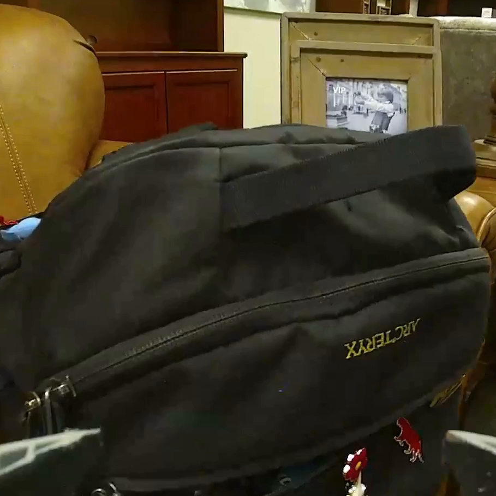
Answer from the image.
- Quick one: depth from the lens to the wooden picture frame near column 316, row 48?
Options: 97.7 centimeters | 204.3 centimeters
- 97.7 centimeters
